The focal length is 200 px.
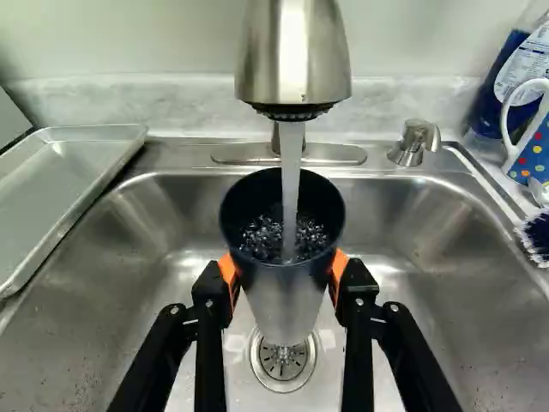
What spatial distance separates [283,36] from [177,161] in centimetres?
32.4

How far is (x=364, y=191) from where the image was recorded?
1.089 feet

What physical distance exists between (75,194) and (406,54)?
0.552 metres

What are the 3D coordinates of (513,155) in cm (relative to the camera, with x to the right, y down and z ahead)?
(34.6, -8.7, 29.5)

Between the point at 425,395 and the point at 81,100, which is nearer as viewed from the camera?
the point at 425,395

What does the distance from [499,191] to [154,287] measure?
0.577m

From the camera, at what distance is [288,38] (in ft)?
0.246

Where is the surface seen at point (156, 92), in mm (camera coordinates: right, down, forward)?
(-220, -214, 356)

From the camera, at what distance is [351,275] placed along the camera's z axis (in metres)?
0.132

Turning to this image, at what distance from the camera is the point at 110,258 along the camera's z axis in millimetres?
293

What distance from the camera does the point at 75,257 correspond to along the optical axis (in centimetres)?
24.7

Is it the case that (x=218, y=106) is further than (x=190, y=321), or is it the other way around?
(x=218, y=106)

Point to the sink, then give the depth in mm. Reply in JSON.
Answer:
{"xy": [416, 220], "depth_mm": 340}

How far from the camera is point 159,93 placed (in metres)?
0.357

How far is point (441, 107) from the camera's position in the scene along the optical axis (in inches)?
14.01

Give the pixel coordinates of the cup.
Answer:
(280, 297)

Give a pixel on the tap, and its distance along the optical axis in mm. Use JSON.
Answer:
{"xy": [293, 53], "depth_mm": 75}

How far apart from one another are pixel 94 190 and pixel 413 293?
1.747 feet

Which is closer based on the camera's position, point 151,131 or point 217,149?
point 217,149

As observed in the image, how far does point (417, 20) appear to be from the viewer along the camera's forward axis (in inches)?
11.52
